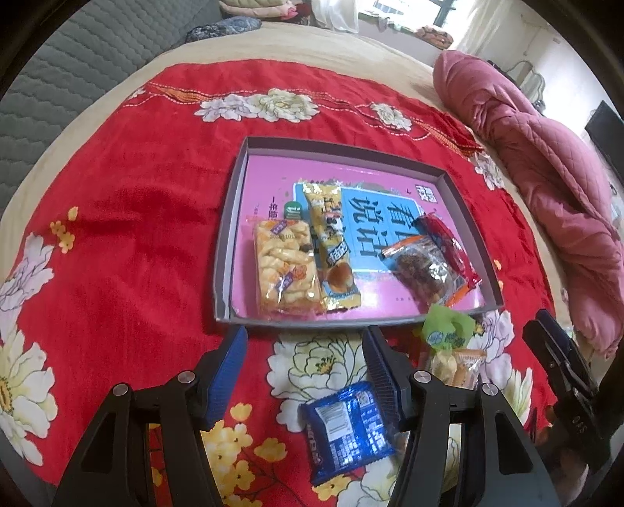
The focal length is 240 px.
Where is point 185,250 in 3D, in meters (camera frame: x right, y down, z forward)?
(-0.113, -0.016, 0.202)

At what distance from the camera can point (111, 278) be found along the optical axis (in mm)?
164

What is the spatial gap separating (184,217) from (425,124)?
1.681 feet

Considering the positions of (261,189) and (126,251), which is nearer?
(126,251)

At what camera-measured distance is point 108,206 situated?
0.619 feet

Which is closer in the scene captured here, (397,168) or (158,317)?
(158,317)

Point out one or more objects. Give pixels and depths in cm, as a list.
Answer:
- red pack (448, 246): 24.5 cm
- yellow cracker pack (286, 269): 18.2 cm
- brown pack (423, 271): 21.7 cm
- shallow grey tray (229, 234): 21.2 cm
- long yellow pack (331, 250): 20.0 cm
- blue packet (347, 433): 14.3 cm

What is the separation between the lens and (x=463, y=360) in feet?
0.591

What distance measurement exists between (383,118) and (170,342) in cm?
48.8

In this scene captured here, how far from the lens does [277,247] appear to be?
0.621 ft

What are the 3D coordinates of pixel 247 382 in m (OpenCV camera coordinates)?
(-0.045, 0.086, 0.163)

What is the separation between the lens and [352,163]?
0.303 m

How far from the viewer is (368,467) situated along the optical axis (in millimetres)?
140

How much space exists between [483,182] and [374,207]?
0.330m

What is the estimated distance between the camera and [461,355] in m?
0.184

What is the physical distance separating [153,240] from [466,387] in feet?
1.081

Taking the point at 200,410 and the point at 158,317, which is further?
the point at 158,317

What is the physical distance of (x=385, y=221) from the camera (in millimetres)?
267
